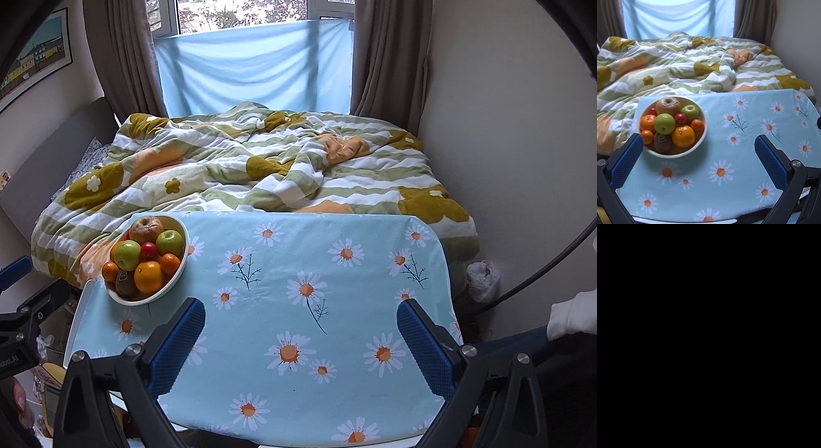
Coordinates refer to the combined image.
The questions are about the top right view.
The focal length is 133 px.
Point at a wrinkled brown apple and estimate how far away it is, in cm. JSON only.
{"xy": [668, 105], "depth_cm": 34.1}
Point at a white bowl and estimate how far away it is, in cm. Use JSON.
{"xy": [704, 116], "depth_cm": 36.0}
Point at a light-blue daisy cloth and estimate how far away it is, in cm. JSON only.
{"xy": [722, 171], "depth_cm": 28.2}
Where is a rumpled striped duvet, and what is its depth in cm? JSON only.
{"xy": [668, 69], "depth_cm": 80.8}
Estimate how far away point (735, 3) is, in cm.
111.7
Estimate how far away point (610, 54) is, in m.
0.856
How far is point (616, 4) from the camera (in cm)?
89.0
